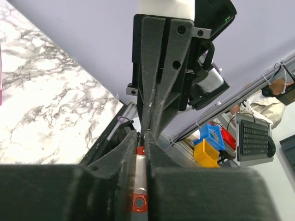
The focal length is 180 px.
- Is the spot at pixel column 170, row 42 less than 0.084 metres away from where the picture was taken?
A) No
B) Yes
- A
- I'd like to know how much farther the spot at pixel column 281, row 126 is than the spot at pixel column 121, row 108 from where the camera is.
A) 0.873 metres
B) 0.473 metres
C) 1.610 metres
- C
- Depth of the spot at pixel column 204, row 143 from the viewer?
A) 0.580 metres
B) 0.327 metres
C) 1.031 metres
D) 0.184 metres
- C
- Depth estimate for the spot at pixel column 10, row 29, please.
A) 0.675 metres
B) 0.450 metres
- A
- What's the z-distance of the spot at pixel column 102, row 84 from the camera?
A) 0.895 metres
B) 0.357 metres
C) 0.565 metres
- A
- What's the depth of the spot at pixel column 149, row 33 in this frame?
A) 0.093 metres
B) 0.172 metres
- B
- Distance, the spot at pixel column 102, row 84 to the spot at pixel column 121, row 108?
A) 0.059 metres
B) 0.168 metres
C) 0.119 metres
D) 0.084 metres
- B
